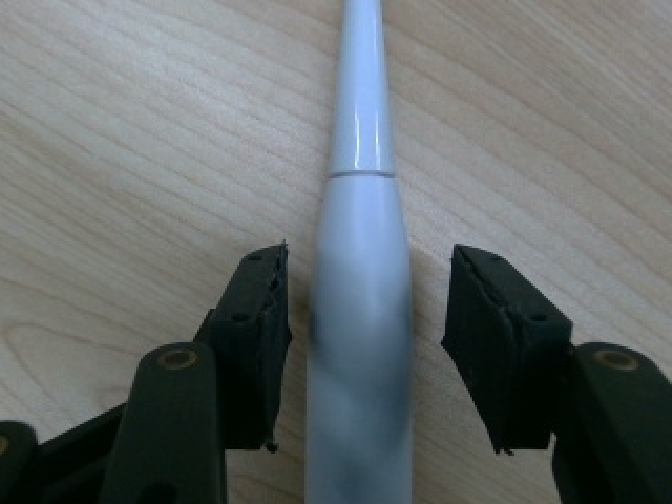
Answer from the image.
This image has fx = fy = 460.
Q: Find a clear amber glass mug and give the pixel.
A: I can't find the clear amber glass mug in this picture.
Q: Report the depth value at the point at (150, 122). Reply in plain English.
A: Depth: 11.6 cm.
